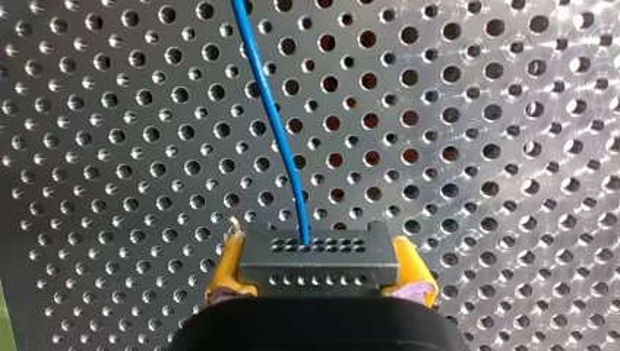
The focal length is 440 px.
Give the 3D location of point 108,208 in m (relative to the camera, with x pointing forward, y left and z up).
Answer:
(0.260, 0.119, -0.012)

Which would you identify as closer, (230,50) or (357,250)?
(357,250)

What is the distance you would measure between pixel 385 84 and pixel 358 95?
1.4cm

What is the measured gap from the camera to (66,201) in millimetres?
261

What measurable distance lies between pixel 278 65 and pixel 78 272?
0.589 feet

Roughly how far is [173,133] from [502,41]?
0.574 ft

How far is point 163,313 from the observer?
0.277 metres

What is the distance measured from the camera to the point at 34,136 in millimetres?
252

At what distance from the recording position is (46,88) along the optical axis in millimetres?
243

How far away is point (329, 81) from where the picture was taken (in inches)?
9.09

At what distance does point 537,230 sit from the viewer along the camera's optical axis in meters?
0.237

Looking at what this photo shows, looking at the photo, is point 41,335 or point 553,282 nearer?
point 553,282

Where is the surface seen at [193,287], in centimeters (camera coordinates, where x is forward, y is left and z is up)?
(26.9, 7.2, -6.1)

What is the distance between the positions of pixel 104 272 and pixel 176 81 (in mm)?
129

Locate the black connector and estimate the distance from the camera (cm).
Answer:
(318, 253), 11.3 cm

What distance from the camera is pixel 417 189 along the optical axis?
240 mm

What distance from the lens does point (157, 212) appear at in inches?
10.14

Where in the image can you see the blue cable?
[274, 116]

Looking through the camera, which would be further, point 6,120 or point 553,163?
point 6,120
